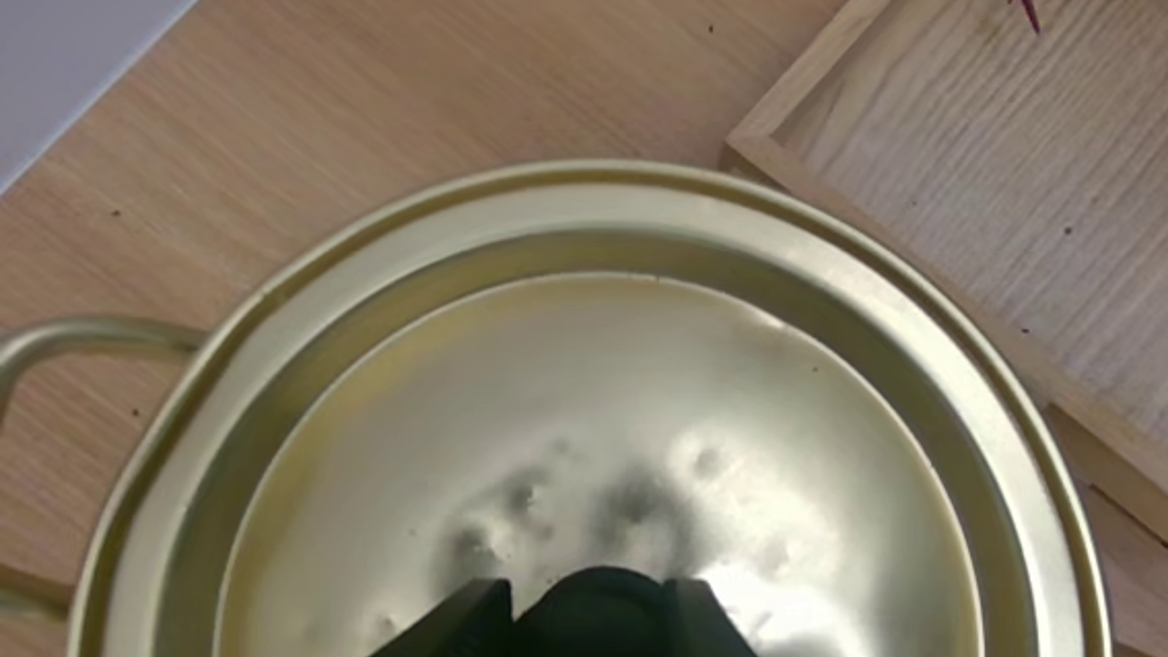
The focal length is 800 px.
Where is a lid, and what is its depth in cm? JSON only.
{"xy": [542, 373], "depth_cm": 14.0}
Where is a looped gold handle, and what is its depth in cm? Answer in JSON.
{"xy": [89, 334], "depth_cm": 13.0}
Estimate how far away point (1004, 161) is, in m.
0.214
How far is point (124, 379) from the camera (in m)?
0.210
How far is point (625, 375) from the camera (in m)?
0.141
